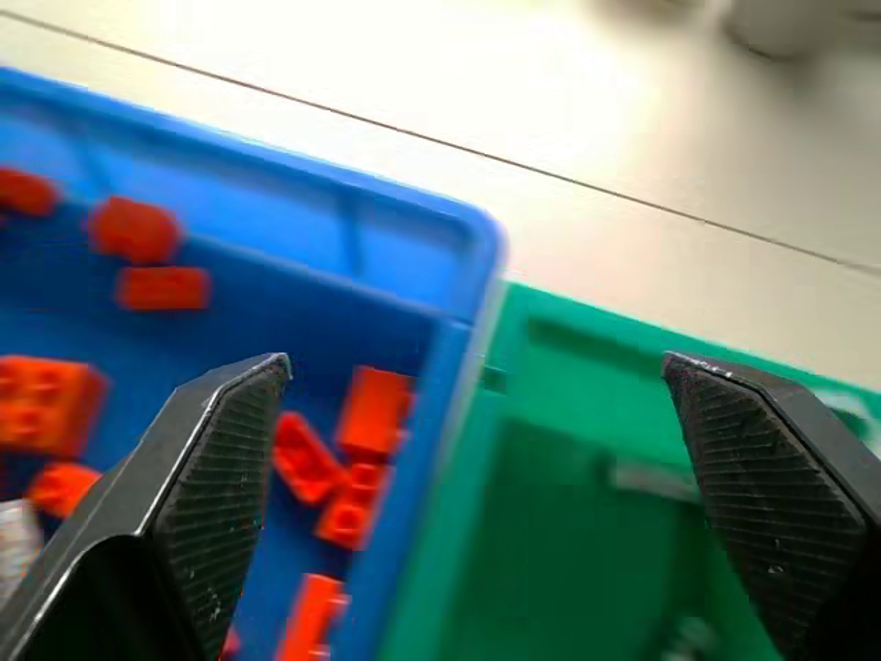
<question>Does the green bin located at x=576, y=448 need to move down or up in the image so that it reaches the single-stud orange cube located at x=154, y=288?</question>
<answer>up</answer>
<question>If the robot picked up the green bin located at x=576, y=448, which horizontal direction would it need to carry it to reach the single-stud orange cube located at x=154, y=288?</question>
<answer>left</answer>
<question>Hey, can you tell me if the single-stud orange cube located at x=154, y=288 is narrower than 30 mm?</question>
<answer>yes</answer>
